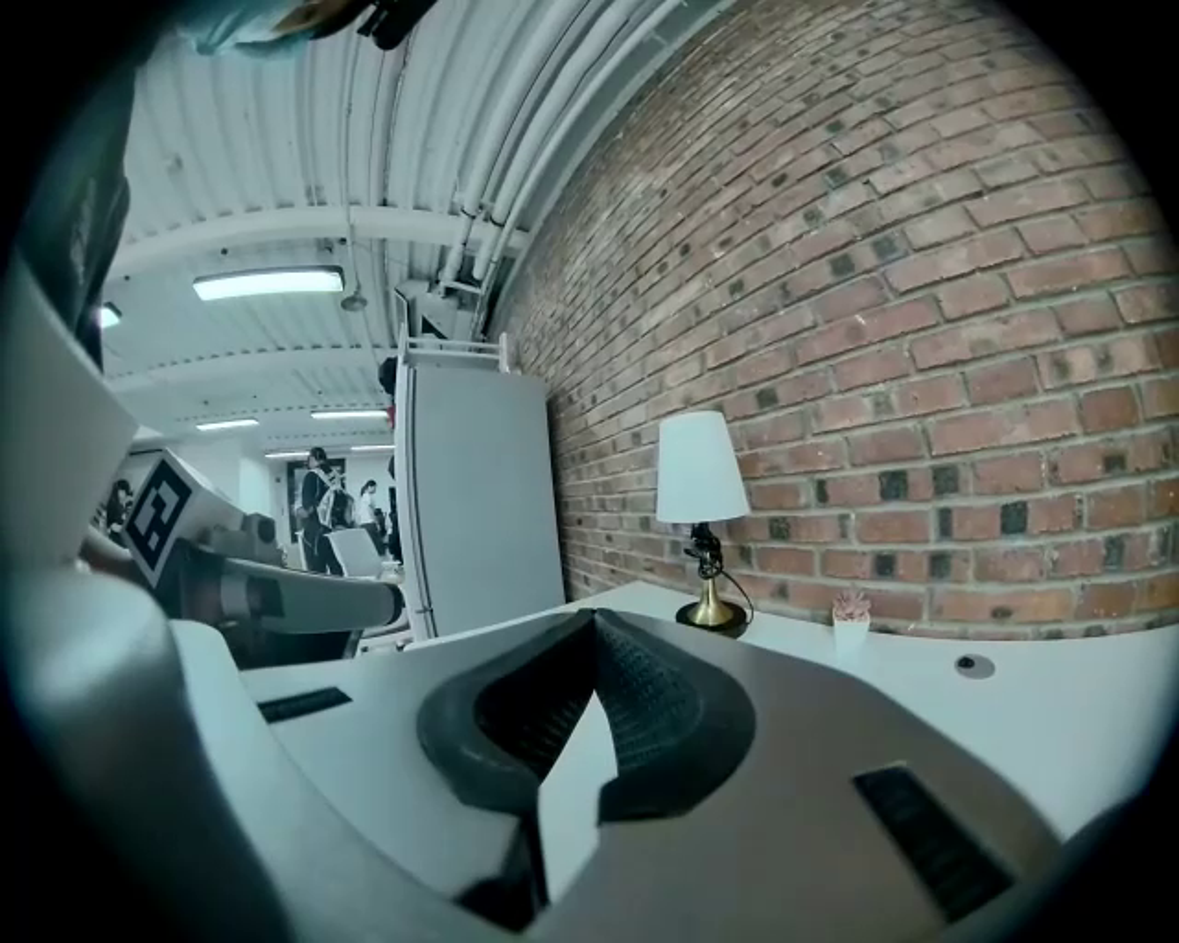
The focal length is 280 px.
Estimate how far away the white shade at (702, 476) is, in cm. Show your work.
Physical size ≈ 17.4 cm
Endpoints: (702, 411), (702, 522)
Size in the image = 522 - 411 = 111 px
Depth = focal length × physical size / size in the image = 280 × 17.4 / 111 = 43.9 cm
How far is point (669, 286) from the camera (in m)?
0.606
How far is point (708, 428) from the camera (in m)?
0.420
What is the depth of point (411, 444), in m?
0.809
